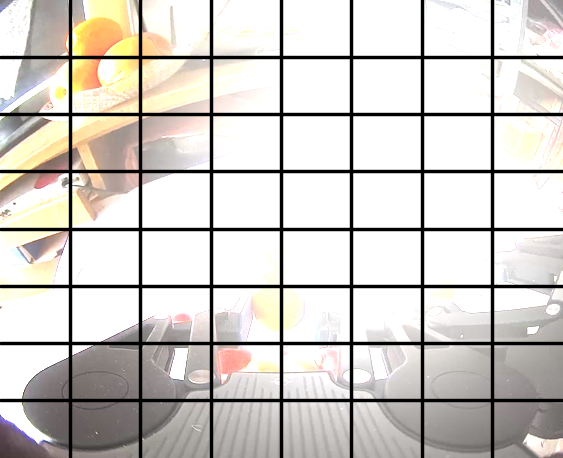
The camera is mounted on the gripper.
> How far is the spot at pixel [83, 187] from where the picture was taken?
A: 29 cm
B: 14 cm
A
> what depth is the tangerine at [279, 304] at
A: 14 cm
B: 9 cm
A
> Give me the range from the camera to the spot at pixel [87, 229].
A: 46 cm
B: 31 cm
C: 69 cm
B
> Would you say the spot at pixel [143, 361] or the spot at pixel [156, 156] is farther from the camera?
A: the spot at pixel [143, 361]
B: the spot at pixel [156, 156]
B
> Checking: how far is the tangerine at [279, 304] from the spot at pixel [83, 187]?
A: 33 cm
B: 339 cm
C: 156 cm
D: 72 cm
A
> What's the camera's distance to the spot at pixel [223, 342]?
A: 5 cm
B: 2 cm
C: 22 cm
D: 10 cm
D
